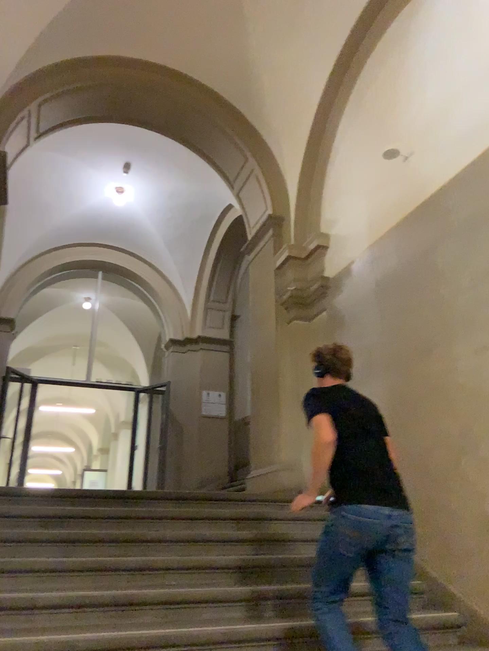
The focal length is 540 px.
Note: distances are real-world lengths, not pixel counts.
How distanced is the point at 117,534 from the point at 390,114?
13.1 feet

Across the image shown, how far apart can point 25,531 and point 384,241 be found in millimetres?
3470

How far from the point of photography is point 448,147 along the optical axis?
3.92m

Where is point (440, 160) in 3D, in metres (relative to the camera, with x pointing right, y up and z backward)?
(1.43, 1.20, -3.98)

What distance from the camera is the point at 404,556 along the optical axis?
2.26 meters

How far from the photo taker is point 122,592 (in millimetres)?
2918

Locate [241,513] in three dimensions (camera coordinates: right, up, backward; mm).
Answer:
(-28, -1475, -4207)

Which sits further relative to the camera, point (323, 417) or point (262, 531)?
point (262, 531)

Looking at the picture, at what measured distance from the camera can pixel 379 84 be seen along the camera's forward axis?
16.1ft

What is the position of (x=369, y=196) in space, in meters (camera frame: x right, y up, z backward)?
(1.11, 1.14, -4.85)

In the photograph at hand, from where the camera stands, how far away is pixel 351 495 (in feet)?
7.60

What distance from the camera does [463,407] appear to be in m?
3.34

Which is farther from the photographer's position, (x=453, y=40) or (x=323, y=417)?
(x=453, y=40)

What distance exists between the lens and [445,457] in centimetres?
350

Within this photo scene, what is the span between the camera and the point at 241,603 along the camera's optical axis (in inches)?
121

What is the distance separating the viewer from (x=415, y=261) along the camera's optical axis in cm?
410

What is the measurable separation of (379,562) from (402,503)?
26cm

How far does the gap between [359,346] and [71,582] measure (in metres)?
2.88

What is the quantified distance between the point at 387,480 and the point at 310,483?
13.9 inches

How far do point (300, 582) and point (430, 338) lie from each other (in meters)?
1.82
